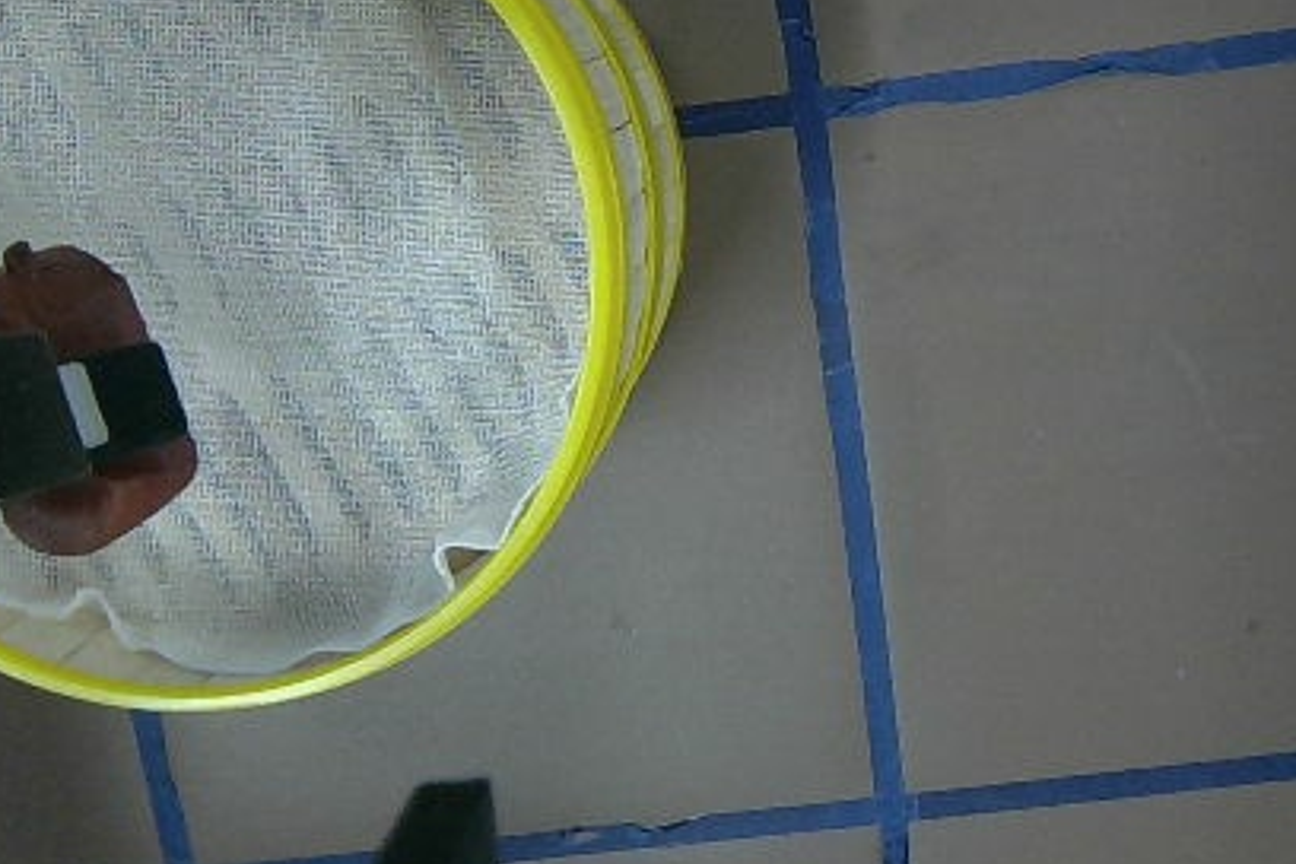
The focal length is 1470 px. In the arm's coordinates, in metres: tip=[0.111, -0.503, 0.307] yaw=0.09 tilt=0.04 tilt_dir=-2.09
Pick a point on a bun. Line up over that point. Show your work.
Bun: pixel (96, 509)
Where the gripper would land: (890, 333)
Error right in the picture ~ -0.160 m
Error up in the picture ~ -0.002 m
Picture right, in the arm's axes = (cos(yaw), sin(yaw)) = (cos(0.09), sin(0.09)) = (0.996, 0.090)
Picture up, in the arm's axes = (-sin(yaw), cos(yaw)) = (-0.090, 0.996)
Move = error right * picture right + error up * picture up = -0.160 * (0.996, 0.090) + (-0.002) * (-0.090, 0.996) = (-0.159, -0.016) m
Goal = tip + move = (0.111, -0.503) + (-0.159, -0.016) = (-0.048, -0.519) m
Length of the move = sqrt((-0.159)**2 + (-0.016)**2) = 0.160 m
Lined up already (within 0.02 m)? 0.160 >= 0.02, so no
